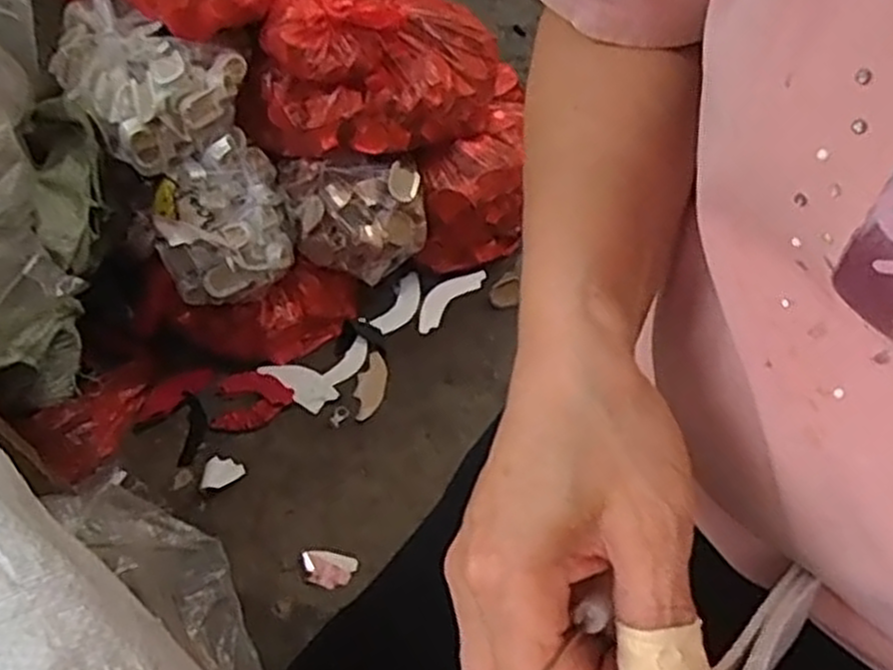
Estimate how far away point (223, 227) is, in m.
0.972
